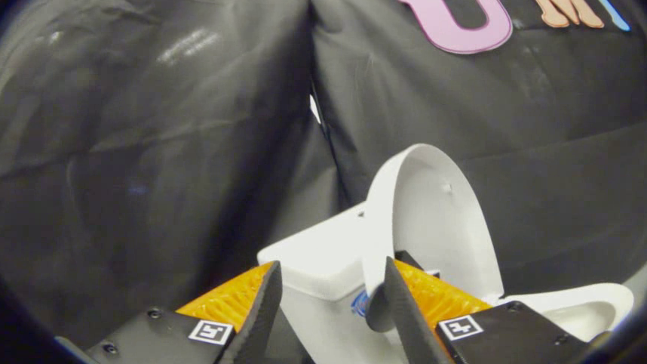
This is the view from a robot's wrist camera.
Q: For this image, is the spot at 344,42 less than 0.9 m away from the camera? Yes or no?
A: yes
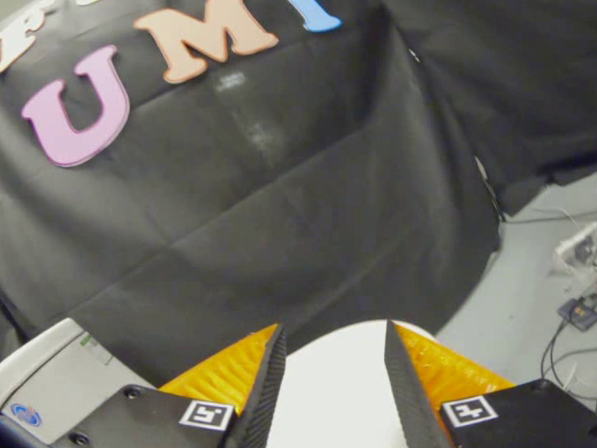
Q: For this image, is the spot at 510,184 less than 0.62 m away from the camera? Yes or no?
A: no
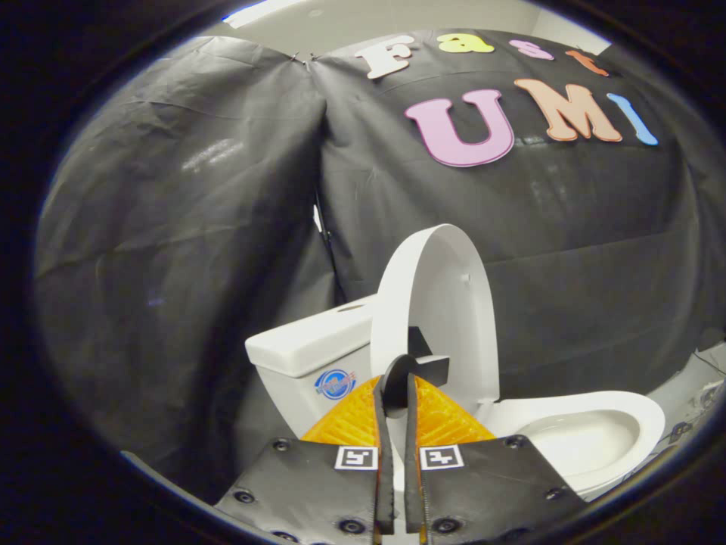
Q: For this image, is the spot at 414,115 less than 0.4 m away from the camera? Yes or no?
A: no
